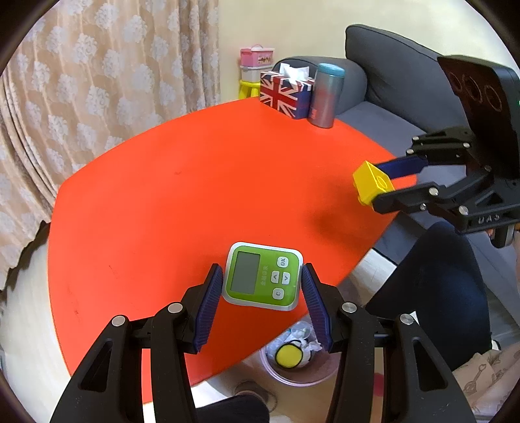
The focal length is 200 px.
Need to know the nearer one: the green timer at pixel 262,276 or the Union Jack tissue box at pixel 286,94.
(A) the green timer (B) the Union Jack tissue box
(A)
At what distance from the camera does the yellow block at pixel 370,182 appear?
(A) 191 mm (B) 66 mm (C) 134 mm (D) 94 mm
(C)
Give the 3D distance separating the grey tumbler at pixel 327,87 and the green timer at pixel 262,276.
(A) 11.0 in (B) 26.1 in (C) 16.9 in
(C)
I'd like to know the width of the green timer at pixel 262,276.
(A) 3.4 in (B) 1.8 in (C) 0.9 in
(B)
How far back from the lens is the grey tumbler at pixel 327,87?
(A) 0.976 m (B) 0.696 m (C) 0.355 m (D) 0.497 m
(C)
